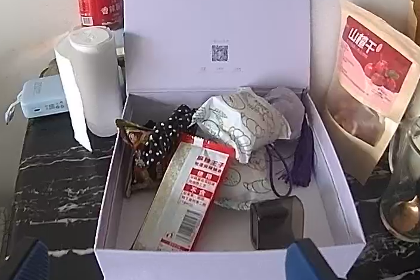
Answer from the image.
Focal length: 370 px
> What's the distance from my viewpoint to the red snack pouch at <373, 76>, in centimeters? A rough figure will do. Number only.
33
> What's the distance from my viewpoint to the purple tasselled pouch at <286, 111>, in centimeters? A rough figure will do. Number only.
41
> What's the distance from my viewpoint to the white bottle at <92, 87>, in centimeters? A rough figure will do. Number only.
42
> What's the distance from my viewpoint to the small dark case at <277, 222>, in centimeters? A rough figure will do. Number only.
32
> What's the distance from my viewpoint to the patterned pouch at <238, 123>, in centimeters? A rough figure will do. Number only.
35
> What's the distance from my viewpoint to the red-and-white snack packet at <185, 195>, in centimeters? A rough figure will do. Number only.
34
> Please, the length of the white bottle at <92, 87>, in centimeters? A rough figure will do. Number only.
14
